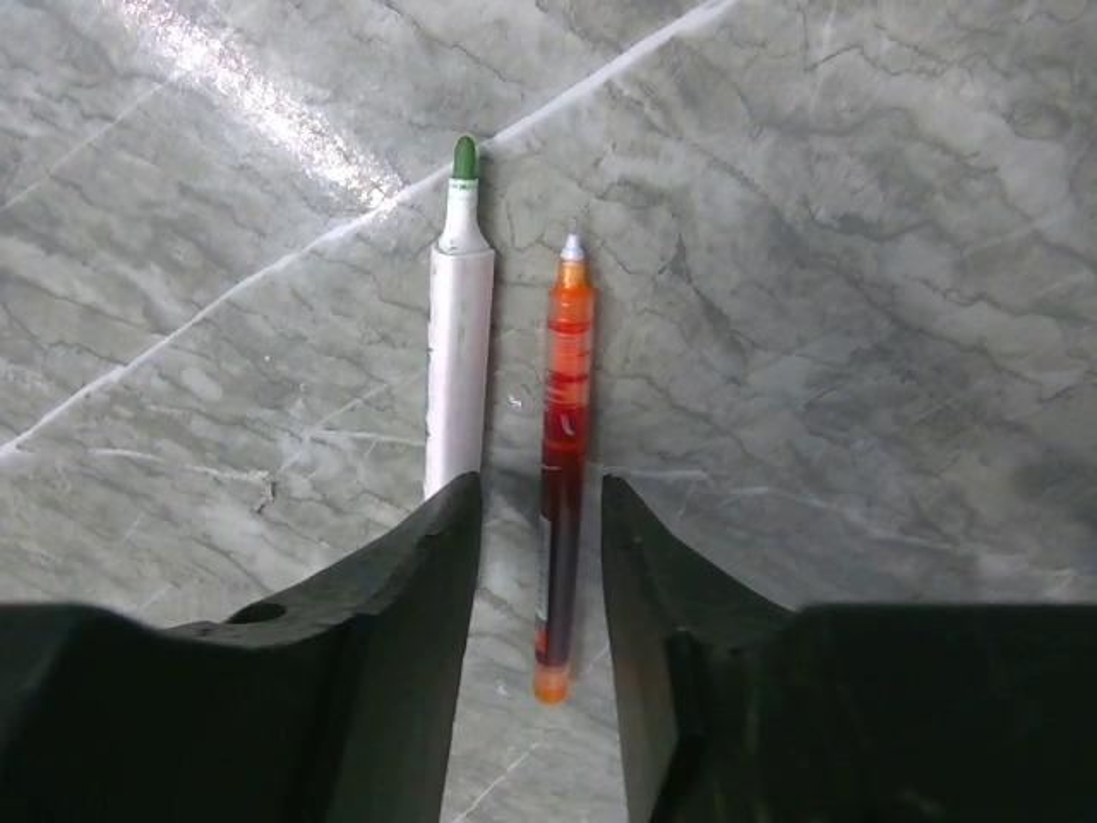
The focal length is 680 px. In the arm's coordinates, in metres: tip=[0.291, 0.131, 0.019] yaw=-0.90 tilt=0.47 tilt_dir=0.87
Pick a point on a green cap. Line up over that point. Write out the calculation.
Green cap: at (467, 150)
Going straight down, the gripper lands at: (537, 489)
Offset right in the picture ≈ -0.012 m
Offset up in the picture ≈ 0.070 m
Picture right, in the arm's axes = (cos(yaw), sin(yaw)) = (cos(-0.90), sin(-0.90)) = (0.622, -0.783)
Picture up, in the arm's axes = (-sin(yaw), cos(yaw)) = (0.783, 0.622)
Move = offset right × picture right + offset up × picture up = -0.012 × (0.622, -0.783) + 0.070 × (0.783, 0.622) = (0.047, 0.053) m
Goal = tip + move = (0.291, 0.131) + (0.047, 0.053) = (0.338, 0.184) m
Length of the move = √(0.047² + 0.053²) = 0.071 m
Lined up already (within 0.02 m)? 0.071 ≥ 0.02, so no
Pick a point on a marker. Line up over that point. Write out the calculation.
Marker: at (463, 258)
Going straight down, the gripper lands at: (537, 489)
Offset right in the picture ≈ -0.012 m
Offset up in the picture ≈ 0.051 m
Picture right, in the arm's axes = (cos(yaw), sin(yaw)) = (cos(-0.90), sin(-0.90)) = (0.622, -0.783)
Picture up, in the arm's axes = (-sin(yaw), cos(yaw)) = (0.783, 0.622)
Move = offset right × picture right + offset up × picture up = -0.012 × (0.622, -0.783) + 0.051 × (0.783, 0.622) = (0.032, 0.041) m
Goal = tip + move = (0.291, 0.131) + (0.032, 0.041) = (0.323, 0.172) m
Length of the move = √(0.032² + 0.041²) = 0.052 m
Lined up already (within 0.02 m)? 0.052 ≥ 0.02, so no
